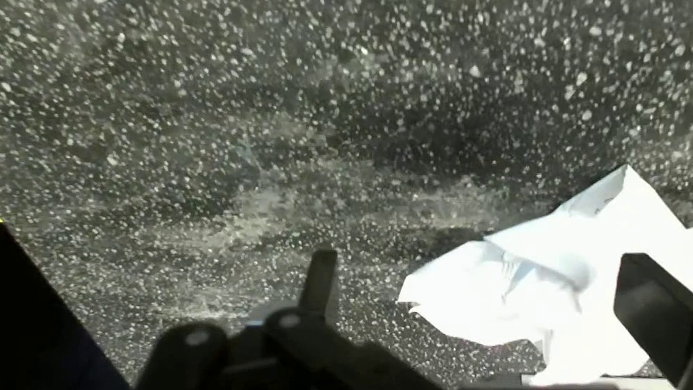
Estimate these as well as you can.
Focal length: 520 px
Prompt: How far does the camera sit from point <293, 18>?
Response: It's roughly 0.19 m from the lens.

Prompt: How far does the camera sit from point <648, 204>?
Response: It's roughly 0.21 m from the lens.

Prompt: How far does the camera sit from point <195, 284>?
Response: It's roughly 0.31 m from the lens.

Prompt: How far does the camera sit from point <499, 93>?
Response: It's roughly 0.20 m from the lens.

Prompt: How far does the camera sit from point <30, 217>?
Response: It's roughly 0.29 m from the lens.

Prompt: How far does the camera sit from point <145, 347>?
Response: It's roughly 0.36 m from the lens.

